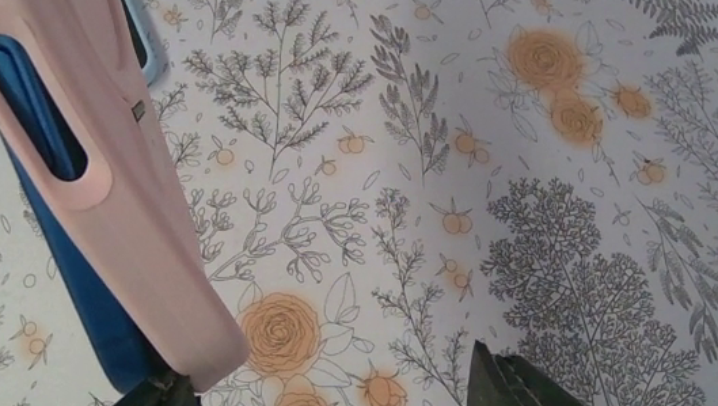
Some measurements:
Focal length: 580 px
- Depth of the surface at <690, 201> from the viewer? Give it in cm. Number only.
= 32.5
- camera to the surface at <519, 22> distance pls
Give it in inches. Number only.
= 14.0
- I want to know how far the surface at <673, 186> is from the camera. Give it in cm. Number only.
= 32.7
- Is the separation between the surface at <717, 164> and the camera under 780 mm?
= Yes
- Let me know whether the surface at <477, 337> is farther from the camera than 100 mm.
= Yes
